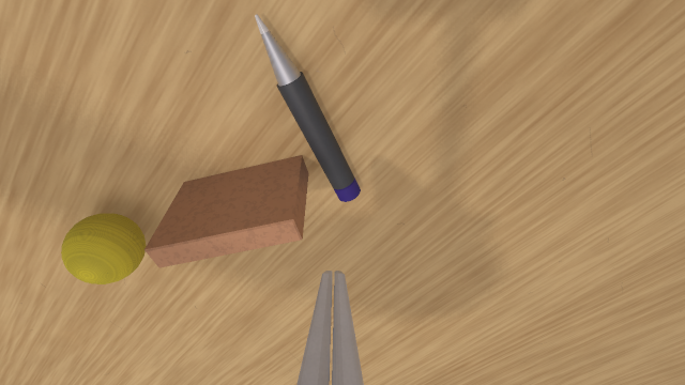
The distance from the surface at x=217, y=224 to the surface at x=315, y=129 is 67 mm.
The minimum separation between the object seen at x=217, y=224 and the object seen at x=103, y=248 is 35 mm.
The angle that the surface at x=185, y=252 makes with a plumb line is 90°.
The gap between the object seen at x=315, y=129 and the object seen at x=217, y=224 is 9 mm.
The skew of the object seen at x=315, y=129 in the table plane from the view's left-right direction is 67°.
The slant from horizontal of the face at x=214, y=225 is 90°.
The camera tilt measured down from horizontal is 54°.
